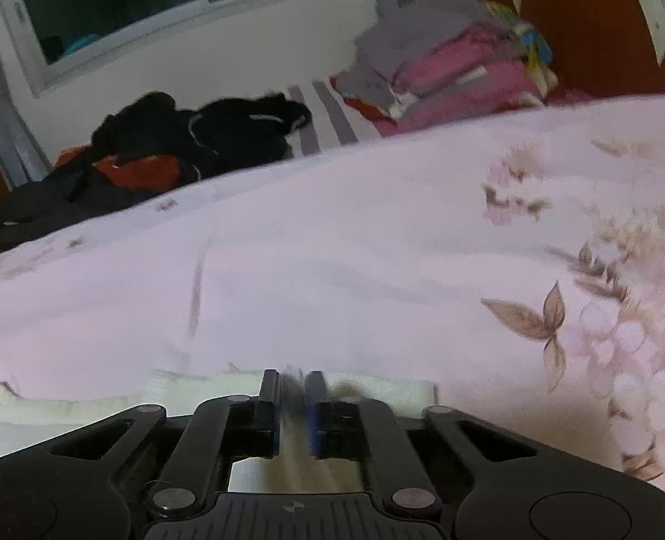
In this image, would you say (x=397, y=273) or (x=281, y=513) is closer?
(x=281, y=513)

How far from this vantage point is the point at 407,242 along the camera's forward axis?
0.848ft

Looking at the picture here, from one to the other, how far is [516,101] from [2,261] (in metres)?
1.160

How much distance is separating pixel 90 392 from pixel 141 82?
1684mm

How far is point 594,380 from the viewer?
6.48 inches

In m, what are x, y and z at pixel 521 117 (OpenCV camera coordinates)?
(0.195, -0.156, 0.362)

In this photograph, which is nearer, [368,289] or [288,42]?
[368,289]

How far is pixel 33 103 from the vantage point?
1368mm

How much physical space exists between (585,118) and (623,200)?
15.6cm

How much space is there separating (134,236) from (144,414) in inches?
10.90

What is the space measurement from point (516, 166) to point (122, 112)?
1.322 meters

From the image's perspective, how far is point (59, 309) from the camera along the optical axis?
26.6cm

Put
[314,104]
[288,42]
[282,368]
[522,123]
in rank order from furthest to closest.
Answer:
[288,42], [314,104], [522,123], [282,368]

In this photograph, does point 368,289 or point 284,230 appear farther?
point 284,230

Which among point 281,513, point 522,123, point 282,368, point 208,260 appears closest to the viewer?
point 281,513

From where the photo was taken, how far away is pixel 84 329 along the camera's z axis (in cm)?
24.5

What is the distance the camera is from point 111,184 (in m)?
0.934

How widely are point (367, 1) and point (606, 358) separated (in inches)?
68.30

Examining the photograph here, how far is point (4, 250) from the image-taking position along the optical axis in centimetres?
79.8

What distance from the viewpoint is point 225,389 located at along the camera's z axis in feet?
0.621

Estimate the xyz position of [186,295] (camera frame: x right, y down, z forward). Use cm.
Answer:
(-9.4, 1.6, 25.2)

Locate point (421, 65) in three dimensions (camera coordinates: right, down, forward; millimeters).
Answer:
(265, -581, 1037)

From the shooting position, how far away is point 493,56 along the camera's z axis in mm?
983
